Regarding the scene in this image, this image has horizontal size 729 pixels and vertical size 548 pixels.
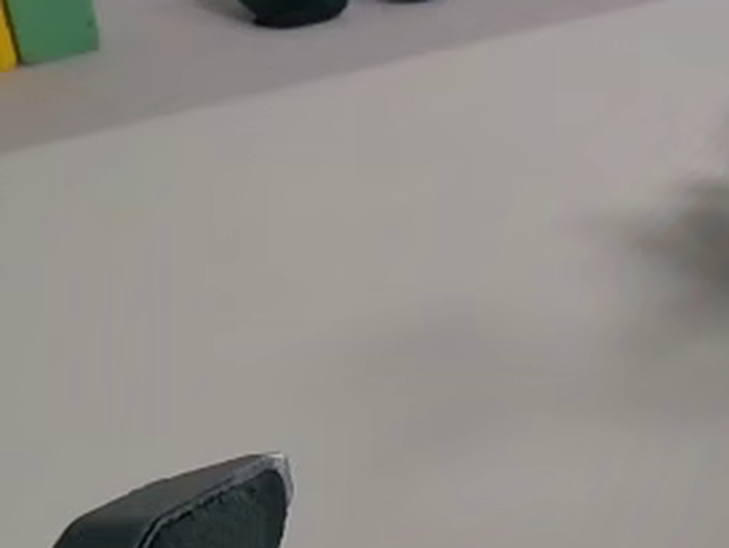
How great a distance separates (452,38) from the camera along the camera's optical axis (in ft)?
1.88

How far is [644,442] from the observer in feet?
0.97

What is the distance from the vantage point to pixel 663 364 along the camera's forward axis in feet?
1.08

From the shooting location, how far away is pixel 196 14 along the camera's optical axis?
1.971 ft

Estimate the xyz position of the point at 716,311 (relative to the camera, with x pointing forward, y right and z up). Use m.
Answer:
(0.352, 0.122, -0.012)

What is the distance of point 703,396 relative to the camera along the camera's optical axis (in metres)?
0.31

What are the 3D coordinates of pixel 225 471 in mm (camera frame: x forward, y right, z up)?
(96, -12, -18)

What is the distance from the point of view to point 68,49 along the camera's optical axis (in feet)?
1.79

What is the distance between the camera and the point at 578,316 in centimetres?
35.3

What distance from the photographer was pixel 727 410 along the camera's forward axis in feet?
1.01

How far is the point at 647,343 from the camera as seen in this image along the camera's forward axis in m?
0.34
